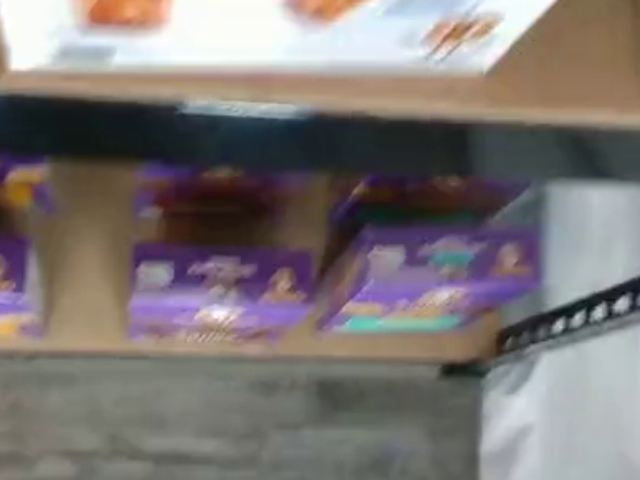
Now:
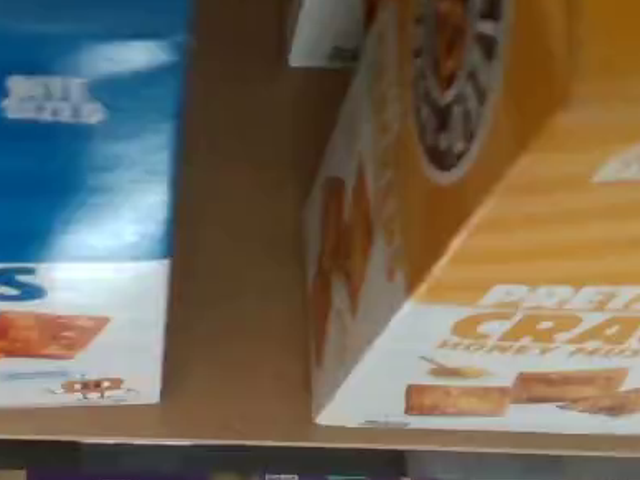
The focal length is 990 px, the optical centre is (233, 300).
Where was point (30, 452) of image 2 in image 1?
[319, 140]
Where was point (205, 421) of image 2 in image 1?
[536, 94]
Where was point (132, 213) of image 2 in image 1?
out of view
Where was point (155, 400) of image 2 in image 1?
[488, 68]
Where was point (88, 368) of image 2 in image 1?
out of view
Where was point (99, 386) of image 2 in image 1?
[463, 36]
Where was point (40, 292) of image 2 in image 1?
out of view
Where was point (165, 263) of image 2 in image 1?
out of view
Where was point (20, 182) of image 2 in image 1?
out of view
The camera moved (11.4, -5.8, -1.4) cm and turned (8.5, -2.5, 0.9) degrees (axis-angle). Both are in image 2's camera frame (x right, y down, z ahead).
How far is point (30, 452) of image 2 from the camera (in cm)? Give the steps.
Same point in image 1: (319, 140)
Lens distortion: small
Corrected for the turn = (319, 140) rotated by (-8.5, 2.5, -0.9) degrees = (360, 286)
Shift in x = 360 − 30 = 330 px
Pixels from centre = 360 − 233 = 127 px
Depth = (focal length × move right − pixels from centre × move ahead) / shift = (990 × 11.4 − 127 × (-1.4)) / 330 = (11286 − (-177.8)) / 330 = 11463.8 / 330 = 34.7 cm
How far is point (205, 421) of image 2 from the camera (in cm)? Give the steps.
Same point in image 1: (536, 94)
Lens distortion: small
Corrected for the turn = (536, 94) rotated by (-8.5, 2.5, -0.9) degrees = (575, 237)
Shift in x = 575 − 205 = 370 px
Pixels from centre = 575 − 233 = 342 px
Depth = (focal length × move right − pixels from centre × move ahead) / shift = (990 × 11.4 − 342 × (-1.4)) / 370 = (11286 − (-478.8)) / 370 = 11764.8 / 370 = 31.8 cm
